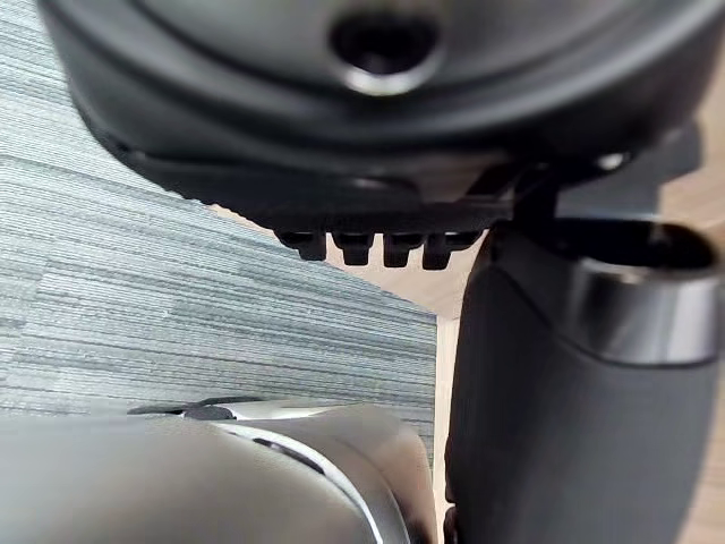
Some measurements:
Which one's further back, the point at (425, 104) or the point at (13, 220)?
a) the point at (425, 104) b) the point at (13, 220)
Answer: b
Which one's further back, the point at (73, 195) or the point at (344, 231)?
a) the point at (344, 231) b) the point at (73, 195)
Answer: b
Which one's further back, the point at (241, 309) or the point at (479, 289)?
a) the point at (479, 289) b) the point at (241, 309)
Answer: b
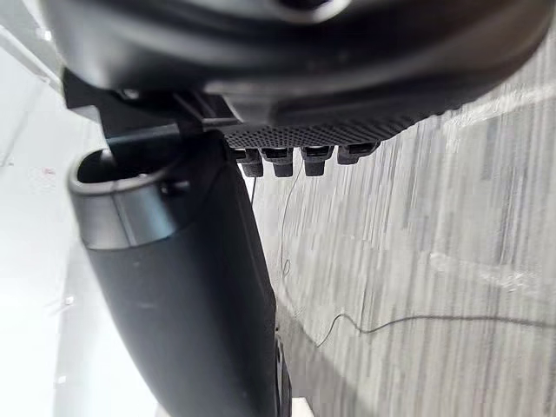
Which one's further back, the point at (420, 280) or the point at (166, 17)?
a) the point at (166, 17) b) the point at (420, 280)
Answer: b
Which one's further back, the point at (461, 337) or the point at (404, 241)?
a) the point at (461, 337) b) the point at (404, 241)
Answer: b
Which one's further back, the point at (355, 354) or the point at (431, 303)?
a) the point at (431, 303) b) the point at (355, 354)
Answer: b
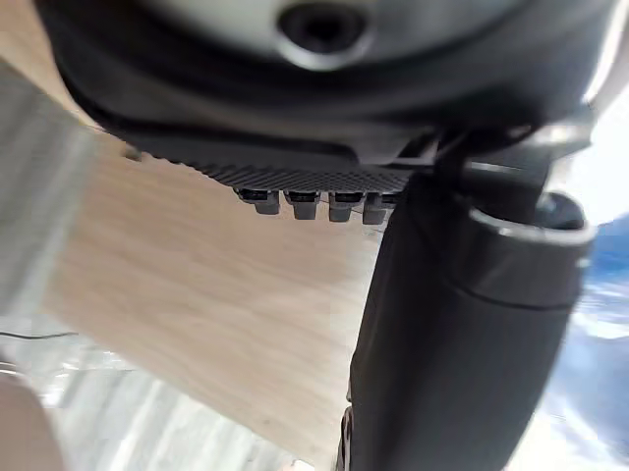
Which one's further back, the point at (160, 313) or the point at (323, 369)?
a) the point at (323, 369) b) the point at (160, 313)
Answer: b
Which one's further back, the point at (304, 310) or the point at (434, 254)?
a) the point at (434, 254) b) the point at (304, 310)
Answer: b
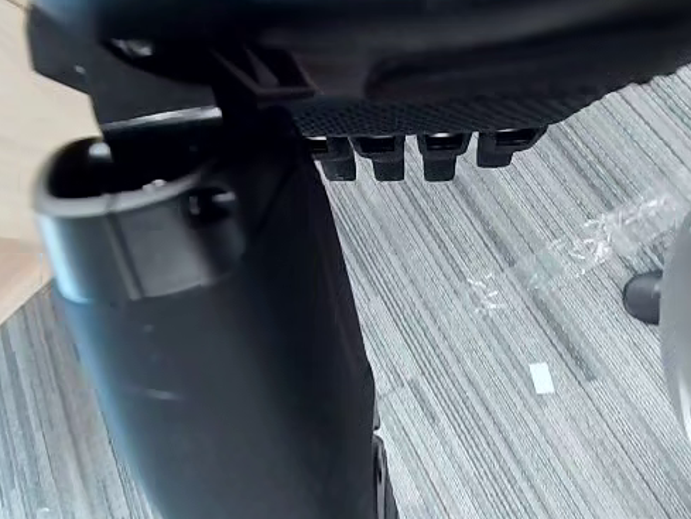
Which one's further back, the point at (269, 501) or the point at (563, 224)?
a) the point at (563, 224) b) the point at (269, 501)
Answer: a
Which one's further back, the point at (301, 308) or the point at (41, 376)?
a) the point at (41, 376) b) the point at (301, 308)
Answer: a
